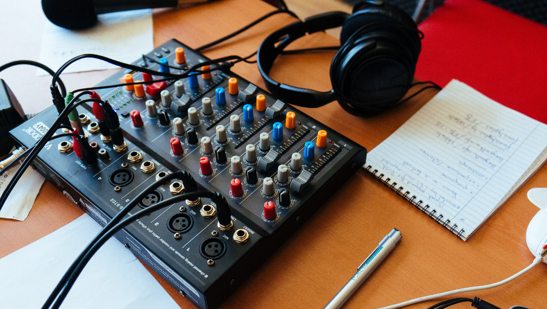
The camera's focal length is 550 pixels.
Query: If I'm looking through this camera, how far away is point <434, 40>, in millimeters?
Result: 859 millimeters
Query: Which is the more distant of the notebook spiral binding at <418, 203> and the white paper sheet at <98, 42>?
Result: The white paper sheet
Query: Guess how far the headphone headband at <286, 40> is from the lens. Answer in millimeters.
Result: 788 millimeters
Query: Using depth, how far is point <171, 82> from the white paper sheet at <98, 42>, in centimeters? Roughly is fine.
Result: 19 centimeters
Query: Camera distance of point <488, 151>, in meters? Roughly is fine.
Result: 0.68 meters
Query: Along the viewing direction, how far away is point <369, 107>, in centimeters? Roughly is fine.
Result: 69 centimeters
